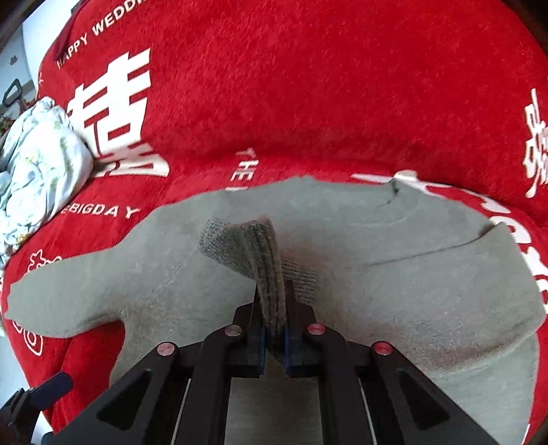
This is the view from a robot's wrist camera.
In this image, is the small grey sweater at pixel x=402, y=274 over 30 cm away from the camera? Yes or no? No.
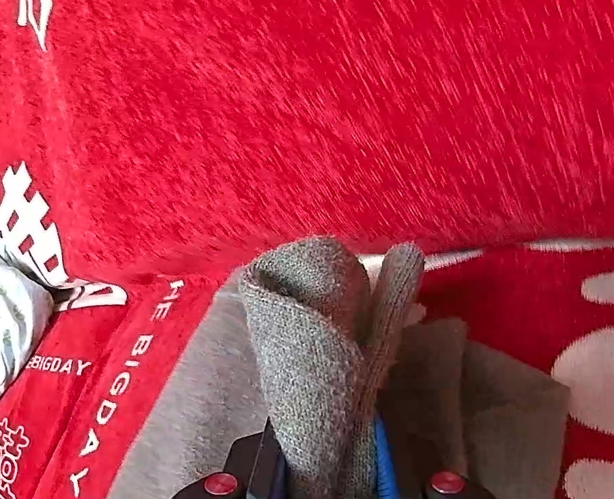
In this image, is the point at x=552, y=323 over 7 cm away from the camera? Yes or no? Yes.
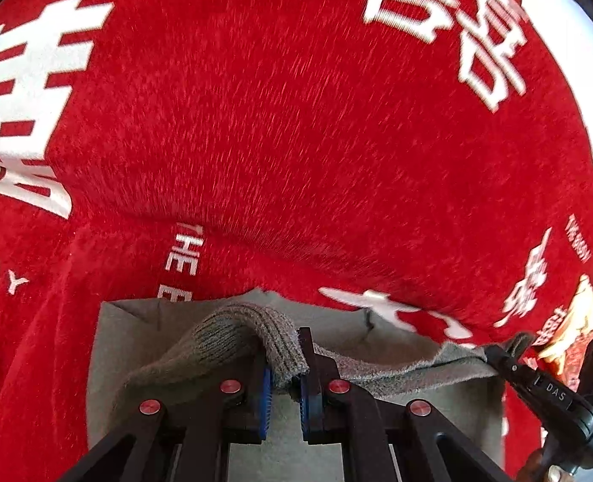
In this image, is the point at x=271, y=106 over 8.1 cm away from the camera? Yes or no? Yes.
